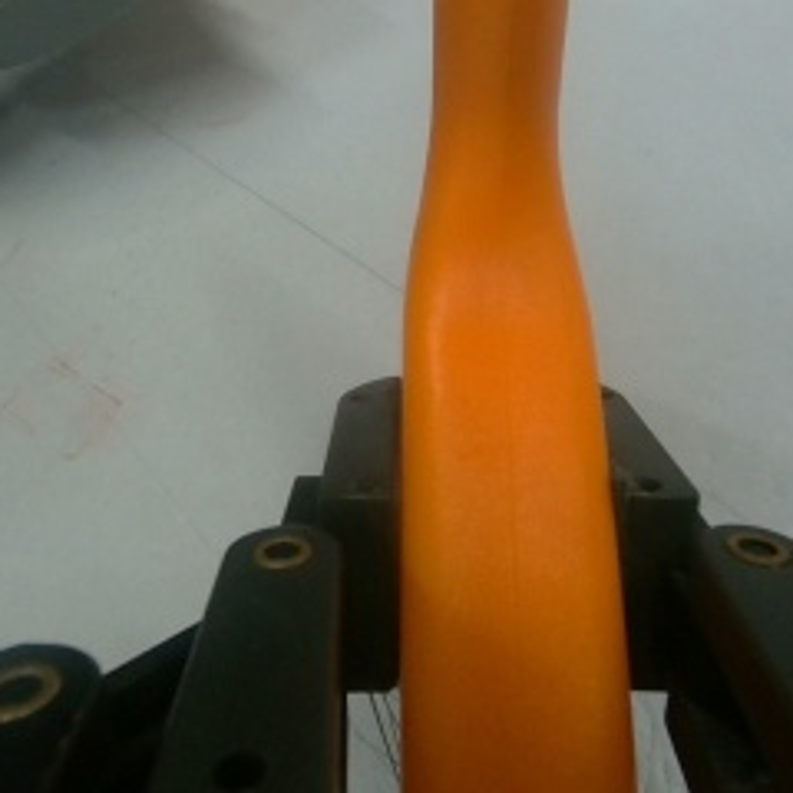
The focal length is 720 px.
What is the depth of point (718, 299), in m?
0.194
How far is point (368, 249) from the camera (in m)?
0.238
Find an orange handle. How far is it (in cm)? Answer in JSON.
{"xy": [517, 712], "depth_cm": 6.8}
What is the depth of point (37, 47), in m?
0.286
